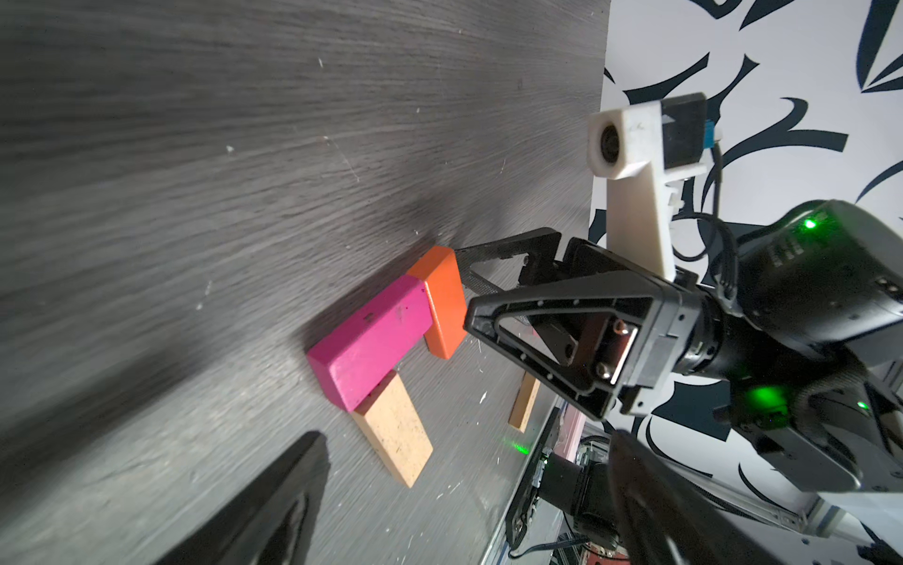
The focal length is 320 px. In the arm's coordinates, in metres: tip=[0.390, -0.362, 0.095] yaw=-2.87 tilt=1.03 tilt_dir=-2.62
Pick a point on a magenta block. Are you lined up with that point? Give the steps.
Magenta block: at (374, 343)
Where the gripper would land if lowered straight down: (334, 385)
Error right in the picture ~ 0.021 m
Error up in the picture ~ 0.009 m
Picture right, in the arm's axes = (cos(yaw), sin(yaw)) = (cos(-2.87), sin(-2.87)) = (-0.963, -0.268)
Picture up, in the arm's axes = (-sin(yaw), cos(yaw)) = (0.268, -0.963)
Move = error right * picture right + error up * picture up = 0.021 * (-0.963, -0.268) + 0.009 * (0.268, -0.963) = (-0.018, -0.014) m
Target = tip + move = (0.390, -0.362) + (-0.018, -0.014) = (0.372, -0.376) m
Length of the move = sqrt((-0.018)**2 + (-0.014)**2) = 0.023 m
Lined up (within 0.02 m)? 0.023 >= 0.02, so no
